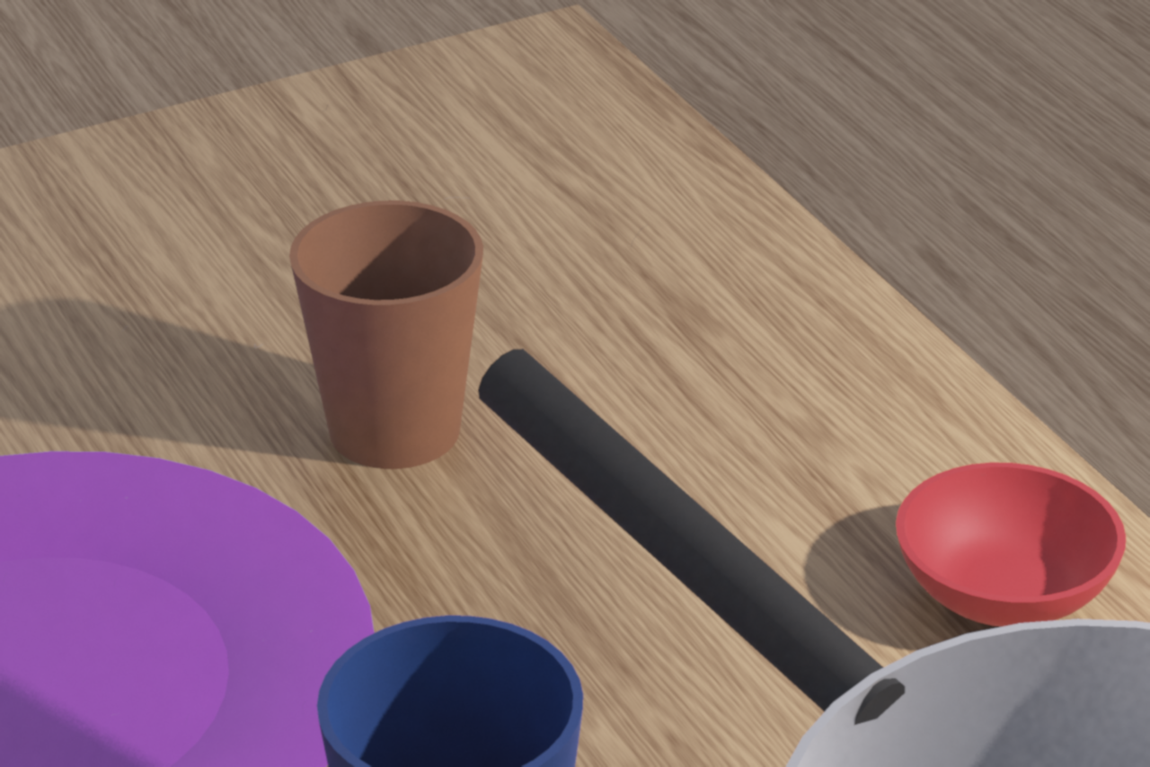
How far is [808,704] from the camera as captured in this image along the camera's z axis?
105.4cm

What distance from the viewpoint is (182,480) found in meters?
1.14

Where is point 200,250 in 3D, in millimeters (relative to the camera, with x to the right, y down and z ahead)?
(-159, -57, 1294)

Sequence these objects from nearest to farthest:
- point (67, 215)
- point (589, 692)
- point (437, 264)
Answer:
point (589, 692), point (437, 264), point (67, 215)

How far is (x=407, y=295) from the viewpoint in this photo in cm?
118.4

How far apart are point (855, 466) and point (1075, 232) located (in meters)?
1.43

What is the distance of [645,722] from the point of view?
3.434 feet

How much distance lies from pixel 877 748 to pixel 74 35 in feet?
6.76

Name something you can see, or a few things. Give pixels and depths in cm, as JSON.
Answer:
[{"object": "bowl", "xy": [1010, 542], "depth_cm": 112.0}]

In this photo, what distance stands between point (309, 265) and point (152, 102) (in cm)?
162.2

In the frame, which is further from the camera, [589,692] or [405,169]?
[405,169]

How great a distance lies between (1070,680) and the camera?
36.23 inches

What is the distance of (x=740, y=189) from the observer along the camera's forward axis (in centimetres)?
133.3

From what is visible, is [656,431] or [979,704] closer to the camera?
[979,704]

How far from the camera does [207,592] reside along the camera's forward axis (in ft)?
3.60

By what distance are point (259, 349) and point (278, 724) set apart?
242 mm

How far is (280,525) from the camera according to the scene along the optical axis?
1.12 m

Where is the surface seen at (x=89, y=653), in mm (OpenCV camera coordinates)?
(-170, 95, 1071)
